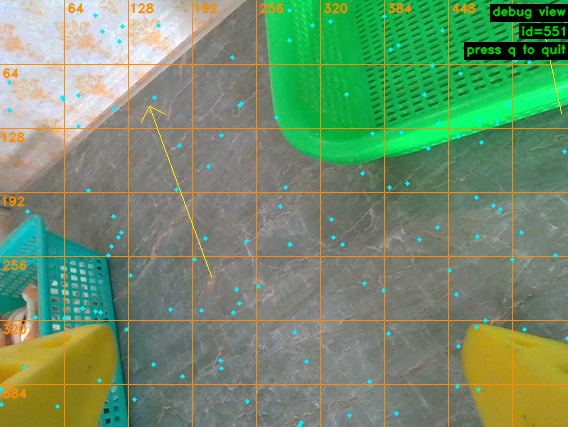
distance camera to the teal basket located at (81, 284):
0.448 m
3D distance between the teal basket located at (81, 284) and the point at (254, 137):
0.297 m
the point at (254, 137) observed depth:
0.397 m
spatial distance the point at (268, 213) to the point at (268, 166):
0.052 m
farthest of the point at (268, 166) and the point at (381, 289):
the point at (268, 166)
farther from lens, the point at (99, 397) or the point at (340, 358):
the point at (340, 358)
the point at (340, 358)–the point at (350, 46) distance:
0.290 m
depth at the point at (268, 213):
0.364 m
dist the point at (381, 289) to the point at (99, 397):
0.235 m
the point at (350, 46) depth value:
0.340 m
